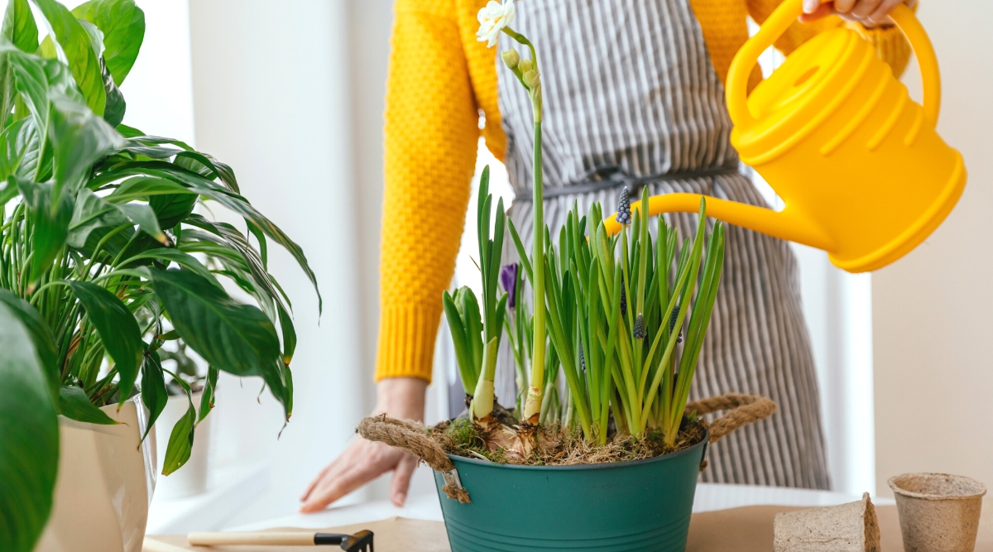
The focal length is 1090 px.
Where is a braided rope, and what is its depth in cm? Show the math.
Pixel: (736, 413)
Edges: (687, 412), (774, 406)
Apparent size = sqrt((774 - 687)^2 + (412 - 406)^2) = 87 px
True size ≈ 7.5 cm
Distance from the camera = focal length * true size / apparent size = 1090 * 7.5 / 87 = 94.0 cm
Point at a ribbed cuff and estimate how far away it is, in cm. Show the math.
Pixel: (407, 341)
Edges: (395, 376), (419, 306)
Apparent size = sqrt((419 - 395)^2 + (376 - 306)^2) = 74 px
True size ≈ 9.1 cm
Distance from the camera = focal length * true size / apparent size = 1090 * 9.1 / 74 = 134.0 cm
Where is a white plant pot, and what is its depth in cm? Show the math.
Pixel: (198, 456)
Edges: (182, 396), (183, 496)
Apparent size = sqrt((183 - 182)^2 + (496 - 396)^2) = 100 px
True size ≈ 14.5 cm
Distance from the camera = focal length * true size / apparent size = 1090 * 14.5 / 100 = 158.1 cm
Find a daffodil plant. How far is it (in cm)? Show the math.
Pixel: (467, 312)
Edges: (473, 419), (487, 167)
Apparent size = sqrt((487 - 473)^2 + (419 - 167)^2) = 252 px
True size ≈ 20.5 cm
Distance from the camera = focal length * true size / apparent size = 1090 * 20.5 / 252 = 88.7 cm
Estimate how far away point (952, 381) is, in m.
1.95
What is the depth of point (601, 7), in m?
1.36
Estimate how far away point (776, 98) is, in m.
0.93
